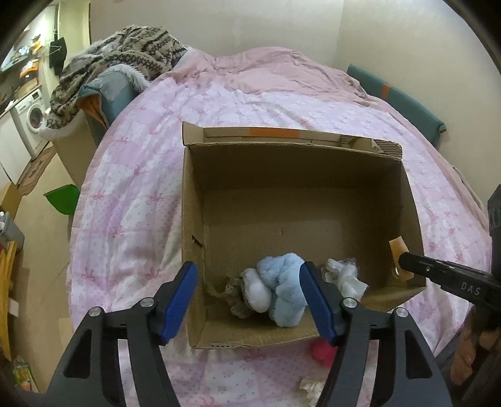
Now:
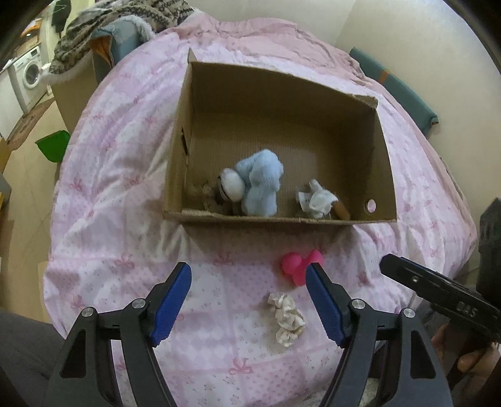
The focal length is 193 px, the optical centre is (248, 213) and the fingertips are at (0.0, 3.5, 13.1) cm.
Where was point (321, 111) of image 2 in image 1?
[342, 174]
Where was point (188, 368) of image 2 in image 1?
out of view
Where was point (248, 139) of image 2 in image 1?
[267, 219]
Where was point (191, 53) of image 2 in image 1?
[187, 128]
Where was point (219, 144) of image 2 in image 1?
[235, 230]
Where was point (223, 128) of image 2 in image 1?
[238, 210]
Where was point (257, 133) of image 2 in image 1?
[275, 209]
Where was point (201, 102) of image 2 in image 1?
[208, 181]
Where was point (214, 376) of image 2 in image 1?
out of view
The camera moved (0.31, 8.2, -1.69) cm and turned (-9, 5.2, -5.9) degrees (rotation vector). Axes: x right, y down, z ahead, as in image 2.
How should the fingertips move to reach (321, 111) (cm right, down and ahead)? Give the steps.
In image 1: (342, 174)
Lens distortion: too large to triangulate
Depth ≈ 26.3 cm
Right of the camera ≈ 11.6 cm
Down from the camera ≈ -16.3 cm
Offset = (right, down, depth) - fingertips = (11.6, -16.3, 26.3) - (0.0, 3.5, 13.1) = (11.6, -19.8, 13.2) cm
Between the fingers? no
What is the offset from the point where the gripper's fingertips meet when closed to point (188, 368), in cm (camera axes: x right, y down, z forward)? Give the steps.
In image 1: out of view, so can't triangulate
Depth ≈ 14.3 cm
Right of the camera ≈ -6.1 cm
Down from the camera ≈ 16.0 cm
Offset = (right, down, depth) - fingertips = (-6.1, 16.0, 14.3) - (0.0, 3.5, 13.1) = (-6.1, 12.5, 1.2) cm
Between the fingers? no
